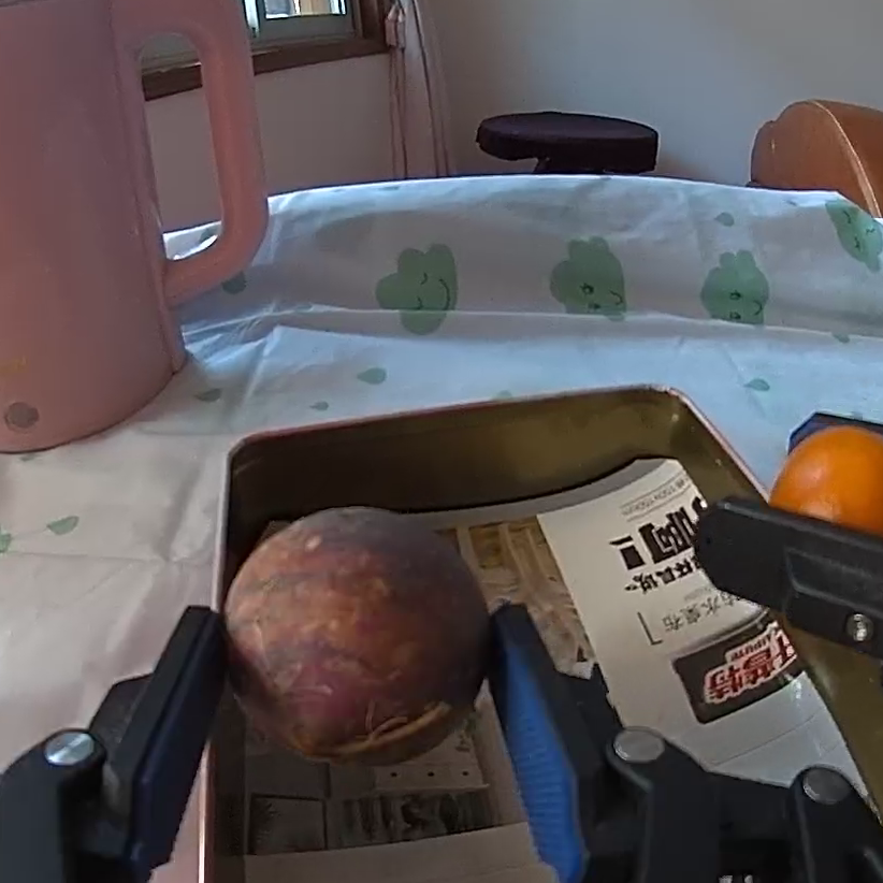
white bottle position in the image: not in this picture
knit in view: false
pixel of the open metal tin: (426, 433)
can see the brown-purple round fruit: true
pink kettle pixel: (41, 202)
